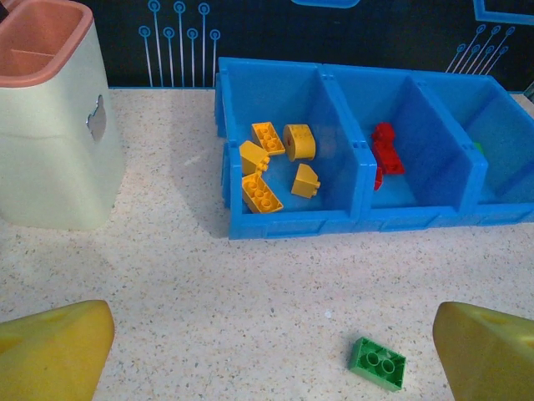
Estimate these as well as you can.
Q: Sideways and up-down adjustment to point the claw at the green brick at (375, 362)?
A) right: 4.1 inches; down: 8.6 inches B) right: 4.1 inches; up: 8.6 inches C) left: 4.1 inches; up: 8.6 inches D) left: 4.1 inches; down: 8.6 inches
A: A
Q: Is the fingertip distance to the rounded yellow lego at (299, 141) shorter than 30 inches?
A) Yes B) No
A: A
Q: How far is it, along the gripper's heading, from the fingertips to the green brick at (375, 362)?
A) 5.8 inches B) 2.7 inches C) 12.2 inches
A: A
Q: I need to line up with the blue tray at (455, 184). How far sideways?
A) right: 9.3 inches B) left: 9.3 inches
A: A
